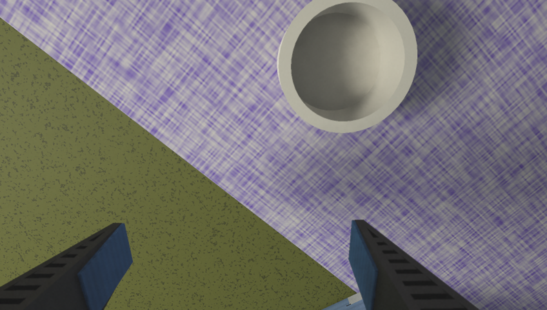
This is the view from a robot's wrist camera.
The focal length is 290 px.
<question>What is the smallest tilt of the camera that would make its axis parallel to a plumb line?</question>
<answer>18°</answer>
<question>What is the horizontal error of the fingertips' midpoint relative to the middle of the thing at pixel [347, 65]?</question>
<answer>2.8 inches</answer>
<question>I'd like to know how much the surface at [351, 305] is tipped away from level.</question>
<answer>90°</answer>
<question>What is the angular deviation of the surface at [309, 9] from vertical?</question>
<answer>90°</answer>
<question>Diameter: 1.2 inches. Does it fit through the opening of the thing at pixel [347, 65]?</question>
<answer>yes</answer>
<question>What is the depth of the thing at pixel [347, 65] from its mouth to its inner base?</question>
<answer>1.0 inches</answer>
